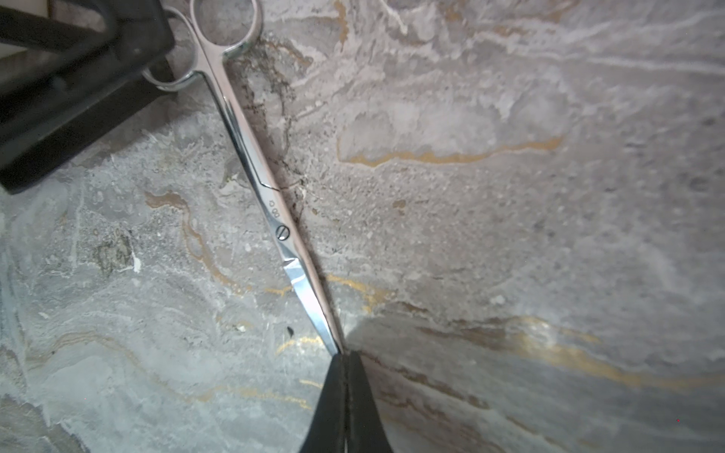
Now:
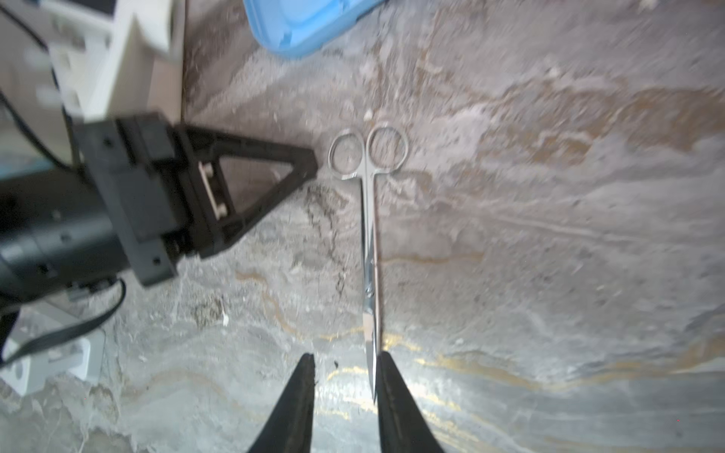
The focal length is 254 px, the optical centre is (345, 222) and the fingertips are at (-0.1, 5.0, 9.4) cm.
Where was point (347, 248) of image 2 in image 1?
[309, 146]
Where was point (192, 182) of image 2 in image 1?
out of view
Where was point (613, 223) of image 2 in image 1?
out of view
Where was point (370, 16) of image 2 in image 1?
out of view
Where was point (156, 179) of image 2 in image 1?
out of view
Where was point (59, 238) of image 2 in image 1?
out of view
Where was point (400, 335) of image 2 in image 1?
[392, 290]
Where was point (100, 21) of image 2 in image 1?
out of view
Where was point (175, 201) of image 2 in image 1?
out of view
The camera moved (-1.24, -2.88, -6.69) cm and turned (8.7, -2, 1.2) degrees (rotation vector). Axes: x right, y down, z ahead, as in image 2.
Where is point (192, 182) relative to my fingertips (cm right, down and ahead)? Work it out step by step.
In image 1: out of view, so can't triangulate
Estimated depth ≈ 12.5 cm
Right of the camera ≈ -7.5 cm
Down from the camera ≈ -1.8 cm
From the fingertips = (right, down, depth) - fingertips = (-7.5, -1.8, 12.5) - (-0.1, 5.0, 9.4) = (-7.4, -6.8, 3.1) cm
Would closing now pinch that exact spot? no
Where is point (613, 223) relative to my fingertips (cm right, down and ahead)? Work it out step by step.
In image 1: out of view, so can't triangulate
Estimated depth ≈ 12.0 cm
Right of the camera = (x - centre x) * depth / focal length = (613 - 345) * 12.0 / 254 = 12.7 cm
Down from the camera = (y - centre y) * depth / focal length = (223 - 222) * 12.0 / 254 = 0.0 cm
From the fingertips = (right, down, depth) - fingertips = (12.7, 0.0, 12.0) - (-0.1, 5.0, 9.4) = (12.8, -5.0, 2.6) cm
Would closing now pinch that exact spot? no
